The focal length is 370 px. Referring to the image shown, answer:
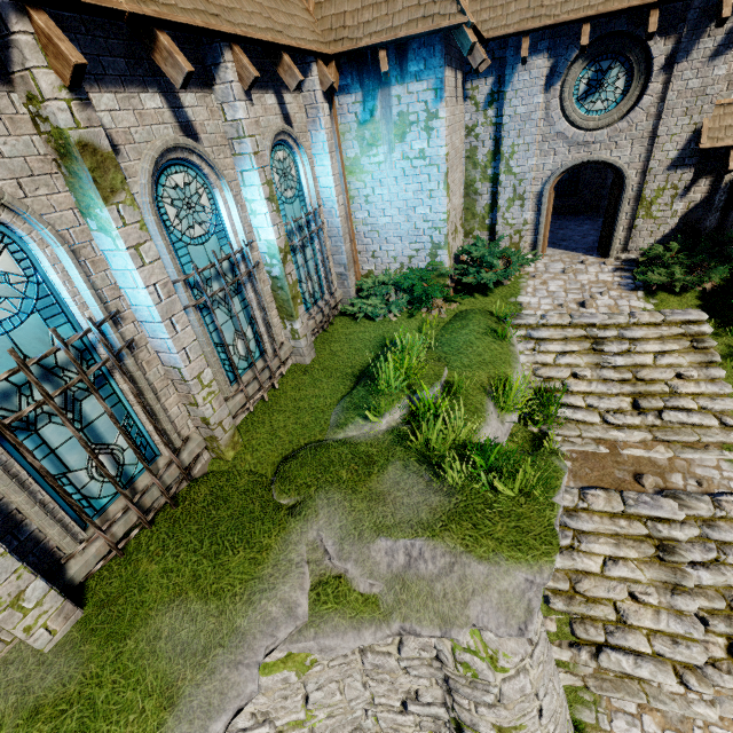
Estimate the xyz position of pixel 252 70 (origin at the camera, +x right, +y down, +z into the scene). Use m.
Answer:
(-1.76, -4.58, 5.68)

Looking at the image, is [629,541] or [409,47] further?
[409,47]

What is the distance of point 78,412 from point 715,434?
11525 mm

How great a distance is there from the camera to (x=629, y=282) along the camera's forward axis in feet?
33.9

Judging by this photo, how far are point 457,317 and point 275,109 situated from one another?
636cm

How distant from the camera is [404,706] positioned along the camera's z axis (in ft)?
16.7

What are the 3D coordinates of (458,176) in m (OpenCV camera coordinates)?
(2.74, -5.63, 10.89)

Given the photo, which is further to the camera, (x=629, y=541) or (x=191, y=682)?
(x=629, y=541)

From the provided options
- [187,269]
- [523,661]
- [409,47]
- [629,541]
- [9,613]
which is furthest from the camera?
[409,47]

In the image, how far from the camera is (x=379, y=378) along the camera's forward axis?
735 centimetres

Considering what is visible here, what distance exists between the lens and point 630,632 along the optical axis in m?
6.43

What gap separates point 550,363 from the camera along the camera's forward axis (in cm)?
928

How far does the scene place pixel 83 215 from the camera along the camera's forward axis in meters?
4.26

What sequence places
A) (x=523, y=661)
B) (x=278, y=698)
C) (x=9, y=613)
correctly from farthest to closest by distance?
(x=278, y=698) → (x=523, y=661) → (x=9, y=613)

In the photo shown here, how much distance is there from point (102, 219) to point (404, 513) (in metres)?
5.12

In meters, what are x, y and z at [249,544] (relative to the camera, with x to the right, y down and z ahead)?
(-1.55, 2.35, 4.83)

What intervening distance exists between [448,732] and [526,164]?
13.0 meters

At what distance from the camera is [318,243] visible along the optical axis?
29.1 ft

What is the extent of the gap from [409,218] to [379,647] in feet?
31.0

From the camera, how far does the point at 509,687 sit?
4.27 m

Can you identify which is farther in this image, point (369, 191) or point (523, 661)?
point (369, 191)

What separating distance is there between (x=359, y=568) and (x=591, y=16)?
1257 centimetres

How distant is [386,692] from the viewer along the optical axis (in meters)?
5.02
